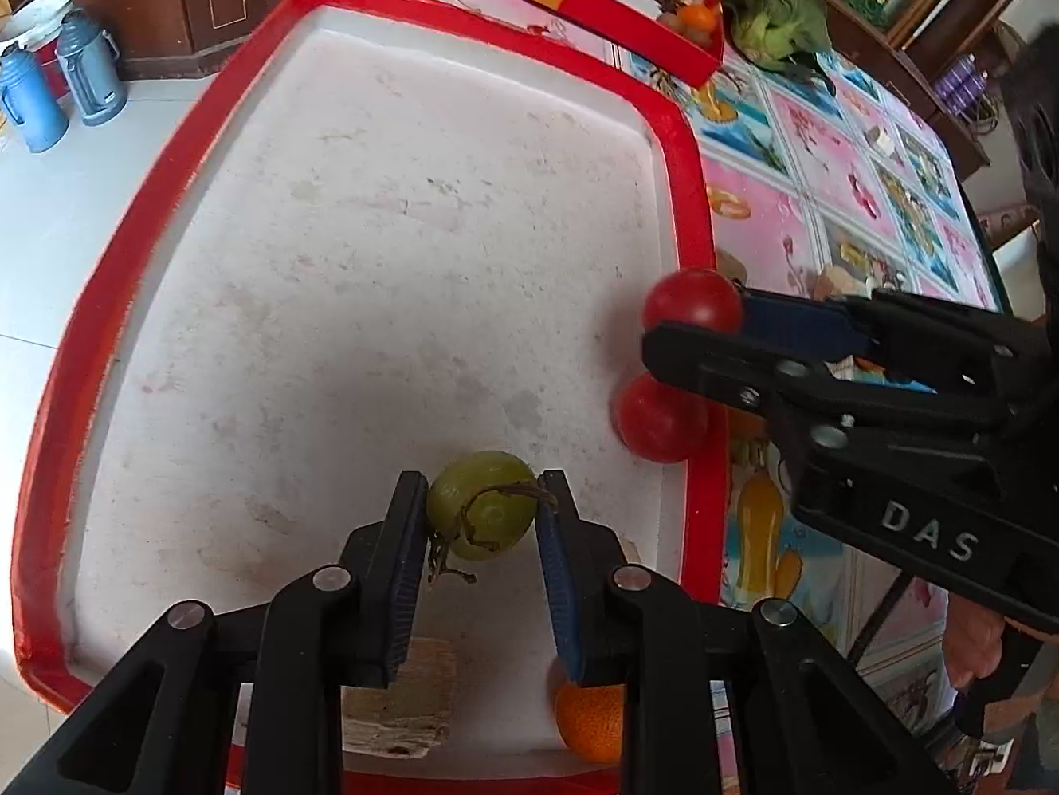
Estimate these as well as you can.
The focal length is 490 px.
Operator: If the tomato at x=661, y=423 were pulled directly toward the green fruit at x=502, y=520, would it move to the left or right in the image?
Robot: left
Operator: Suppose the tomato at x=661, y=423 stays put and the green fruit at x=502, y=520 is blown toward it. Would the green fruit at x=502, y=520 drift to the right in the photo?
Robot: yes
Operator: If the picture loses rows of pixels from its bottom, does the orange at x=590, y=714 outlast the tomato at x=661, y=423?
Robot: no
